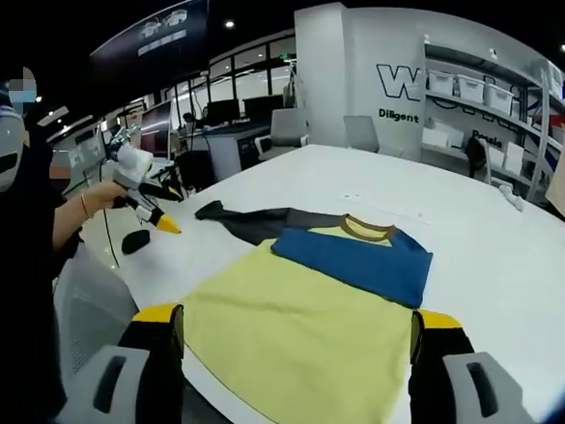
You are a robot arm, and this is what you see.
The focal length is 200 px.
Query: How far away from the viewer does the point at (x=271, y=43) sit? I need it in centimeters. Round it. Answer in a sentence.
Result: In this image, the depth of the point at (x=271, y=43) is roughly 286 centimeters.
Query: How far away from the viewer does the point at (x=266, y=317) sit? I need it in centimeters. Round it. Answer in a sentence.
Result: In this image, the depth of the point at (x=266, y=317) is roughly 27 centimeters.
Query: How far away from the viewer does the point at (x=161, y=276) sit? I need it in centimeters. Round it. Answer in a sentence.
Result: In this image, the depth of the point at (x=161, y=276) is roughly 36 centimeters.
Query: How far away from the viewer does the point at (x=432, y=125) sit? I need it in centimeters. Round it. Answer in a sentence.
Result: In this image, the depth of the point at (x=432, y=125) is roughly 159 centimeters.
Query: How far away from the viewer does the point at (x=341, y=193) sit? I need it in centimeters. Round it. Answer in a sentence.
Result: In this image, the depth of the point at (x=341, y=193) is roughly 61 centimeters.
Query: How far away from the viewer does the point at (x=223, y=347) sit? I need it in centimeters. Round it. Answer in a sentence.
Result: In this image, the depth of the point at (x=223, y=347) is roughly 23 centimeters.
